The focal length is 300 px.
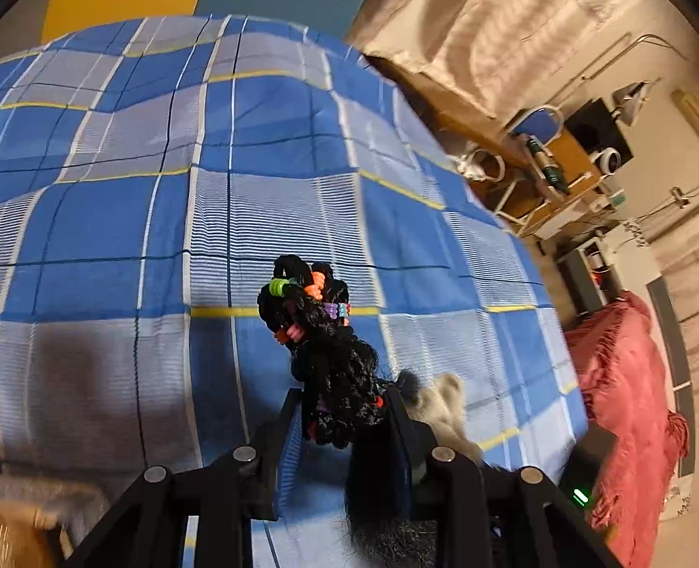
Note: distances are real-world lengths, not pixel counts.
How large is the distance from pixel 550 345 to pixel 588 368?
46.4cm

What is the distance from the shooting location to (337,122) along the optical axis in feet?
1.074

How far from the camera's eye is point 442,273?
336 mm

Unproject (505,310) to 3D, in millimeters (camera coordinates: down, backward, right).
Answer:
(33, -389, 224)

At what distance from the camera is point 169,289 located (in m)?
0.192

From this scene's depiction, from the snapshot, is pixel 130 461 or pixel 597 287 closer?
pixel 130 461

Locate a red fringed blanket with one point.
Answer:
(627, 416)

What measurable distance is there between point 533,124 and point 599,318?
1.187 meters

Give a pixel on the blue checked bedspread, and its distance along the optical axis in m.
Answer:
(129, 229), 0.196 m

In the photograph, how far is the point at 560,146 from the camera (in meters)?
1.414

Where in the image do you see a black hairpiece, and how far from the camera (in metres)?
[334,366], 0.105 metres

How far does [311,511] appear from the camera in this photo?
0.539 feet

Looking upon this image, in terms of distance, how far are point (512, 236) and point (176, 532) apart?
627mm

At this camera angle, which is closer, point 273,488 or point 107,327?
point 273,488

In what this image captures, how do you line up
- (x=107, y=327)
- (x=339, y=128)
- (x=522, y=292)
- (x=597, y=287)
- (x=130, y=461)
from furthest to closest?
(x=597, y=287) > (x=522, y=292) > (x=339, y=128) > (x=107, y=327) > (x=130, y=461)

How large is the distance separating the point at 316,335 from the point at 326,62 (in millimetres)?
466

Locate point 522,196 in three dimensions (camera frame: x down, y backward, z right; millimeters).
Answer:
(-562, -1575, 1052)

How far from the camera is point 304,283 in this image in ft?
0.398

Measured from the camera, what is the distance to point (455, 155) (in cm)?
84.2

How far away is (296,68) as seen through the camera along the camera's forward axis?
0.335m
